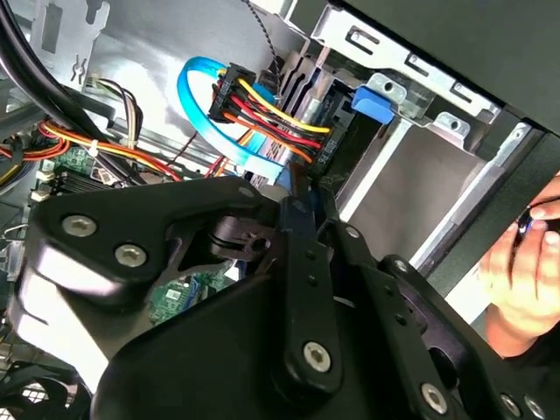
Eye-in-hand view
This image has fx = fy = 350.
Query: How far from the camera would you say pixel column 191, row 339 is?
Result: 65 millimetres
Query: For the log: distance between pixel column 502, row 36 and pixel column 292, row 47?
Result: 175 millimetres
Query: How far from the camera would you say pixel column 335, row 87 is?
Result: 147 millimetres
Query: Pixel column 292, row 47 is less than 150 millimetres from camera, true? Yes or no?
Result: No
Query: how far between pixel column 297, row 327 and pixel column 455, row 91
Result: 112 millimetres
